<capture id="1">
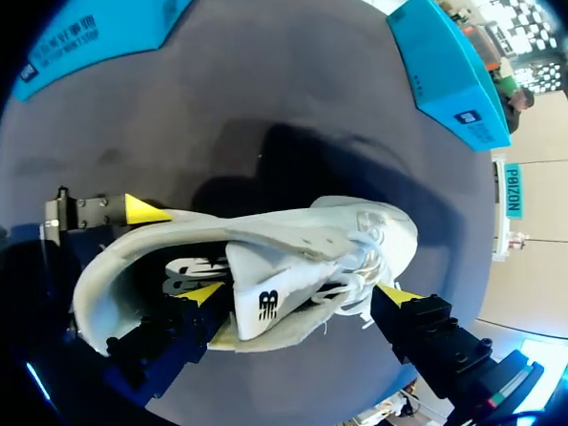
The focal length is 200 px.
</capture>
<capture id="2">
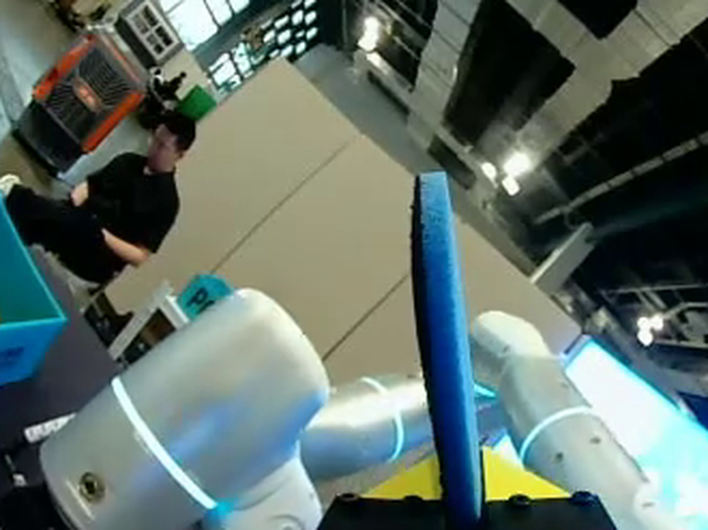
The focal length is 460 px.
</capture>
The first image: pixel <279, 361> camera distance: 19.2 cm
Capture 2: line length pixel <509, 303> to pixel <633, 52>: 368.0 cm
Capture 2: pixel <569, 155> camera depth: 595.3 cm
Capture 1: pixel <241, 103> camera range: 17.9 cm
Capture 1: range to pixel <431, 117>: 28.5 cm
